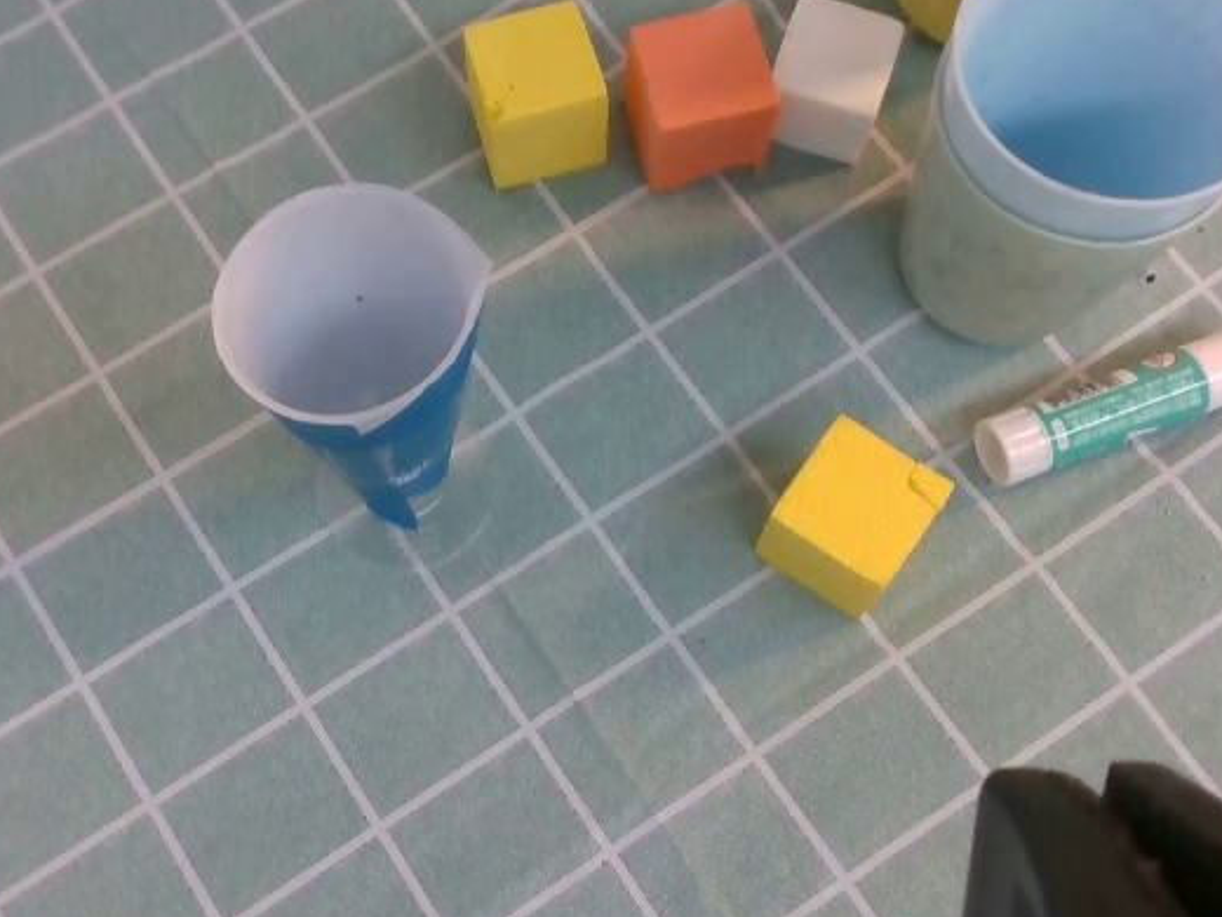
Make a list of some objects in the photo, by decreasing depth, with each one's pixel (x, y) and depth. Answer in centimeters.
yellow cube: [536, 76], 41.1 cm
orange cube: [701, 95], 40.8 cm
yellow cube: [844, 527], 37.0 cm
light blue cup: [348, 313], 33.8 cm

